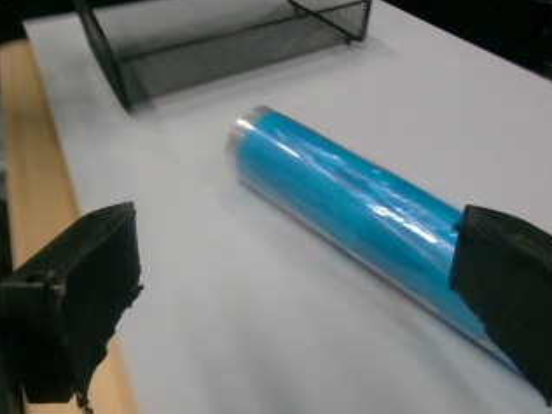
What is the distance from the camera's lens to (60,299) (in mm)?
60

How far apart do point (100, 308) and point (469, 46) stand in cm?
55.6

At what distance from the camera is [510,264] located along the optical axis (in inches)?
2.94

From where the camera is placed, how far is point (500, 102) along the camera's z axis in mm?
409

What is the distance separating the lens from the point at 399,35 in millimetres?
512

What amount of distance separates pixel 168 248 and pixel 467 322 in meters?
0.193

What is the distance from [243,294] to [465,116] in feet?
0.966

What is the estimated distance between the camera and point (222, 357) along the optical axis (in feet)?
0.720

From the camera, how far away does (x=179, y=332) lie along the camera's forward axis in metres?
0.228

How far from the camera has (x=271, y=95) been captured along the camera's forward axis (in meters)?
0.409

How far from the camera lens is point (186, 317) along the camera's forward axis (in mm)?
236

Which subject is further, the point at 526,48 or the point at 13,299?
the point at 526,48

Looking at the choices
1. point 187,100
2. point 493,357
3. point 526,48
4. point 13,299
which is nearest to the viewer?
point 13,299

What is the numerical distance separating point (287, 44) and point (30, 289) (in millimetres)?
420

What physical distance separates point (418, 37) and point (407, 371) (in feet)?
1.466

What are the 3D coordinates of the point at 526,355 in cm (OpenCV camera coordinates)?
(4.6, 2.8, 7.2)

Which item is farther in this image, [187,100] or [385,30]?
[385,30]

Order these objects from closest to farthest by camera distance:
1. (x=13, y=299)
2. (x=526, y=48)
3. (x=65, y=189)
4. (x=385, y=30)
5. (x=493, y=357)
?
(x=13, y=299) < (x=493, y=357) < (x=65, y=189) < (x=385, y=30) < (x=526, y=48)

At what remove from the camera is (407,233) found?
0.220 metres

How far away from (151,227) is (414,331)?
194 millimetres

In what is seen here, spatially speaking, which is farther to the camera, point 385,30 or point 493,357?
point 385,30

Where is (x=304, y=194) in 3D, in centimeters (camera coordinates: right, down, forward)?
(1.9, -0.8, 25.3)

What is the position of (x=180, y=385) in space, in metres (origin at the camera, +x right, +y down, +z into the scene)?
(-0.053, 0.099, 0.208)
